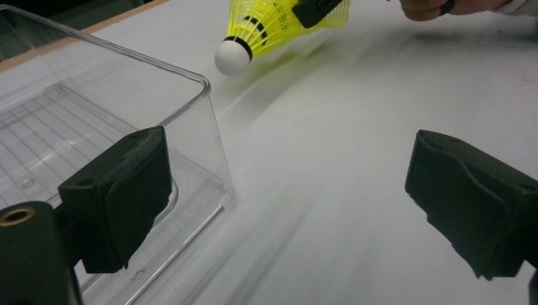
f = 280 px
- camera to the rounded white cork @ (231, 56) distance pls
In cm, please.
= 21.6
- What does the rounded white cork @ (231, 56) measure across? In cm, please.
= 2.6
